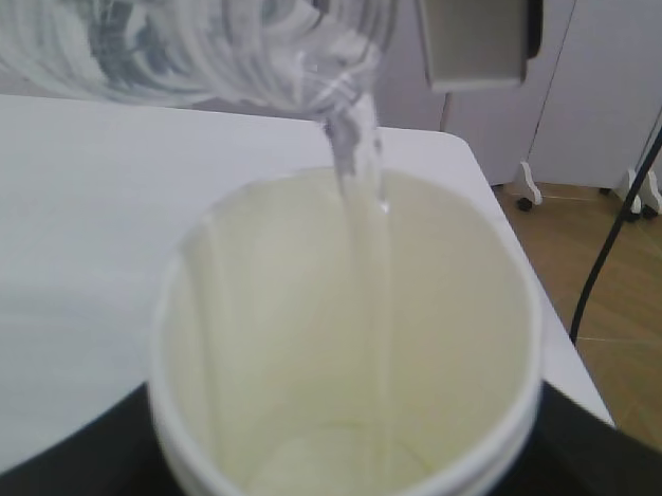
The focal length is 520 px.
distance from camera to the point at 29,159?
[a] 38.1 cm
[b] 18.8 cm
[a]
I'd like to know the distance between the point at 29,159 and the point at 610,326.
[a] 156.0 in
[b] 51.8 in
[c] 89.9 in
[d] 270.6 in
[b]
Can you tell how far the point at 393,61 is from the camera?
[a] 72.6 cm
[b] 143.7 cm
[b]
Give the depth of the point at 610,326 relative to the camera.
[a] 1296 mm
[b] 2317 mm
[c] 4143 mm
[a]
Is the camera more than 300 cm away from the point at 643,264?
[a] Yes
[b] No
[b]
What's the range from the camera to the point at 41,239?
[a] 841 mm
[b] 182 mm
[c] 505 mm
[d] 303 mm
[d]
